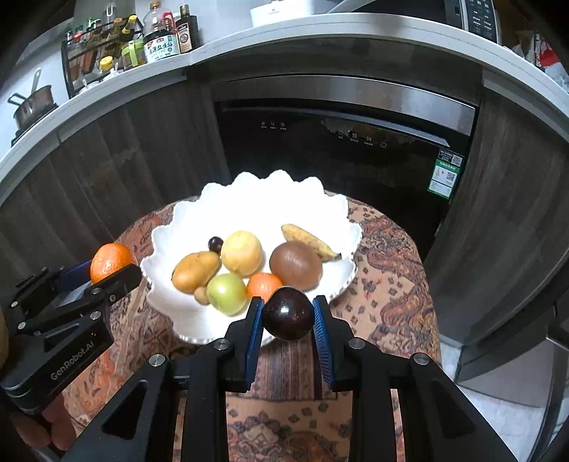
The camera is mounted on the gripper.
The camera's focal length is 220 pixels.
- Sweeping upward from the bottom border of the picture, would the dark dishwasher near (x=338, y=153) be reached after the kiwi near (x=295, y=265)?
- yes
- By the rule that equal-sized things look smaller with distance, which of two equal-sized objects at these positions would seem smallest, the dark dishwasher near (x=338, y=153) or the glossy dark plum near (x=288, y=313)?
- the dark dishwasher
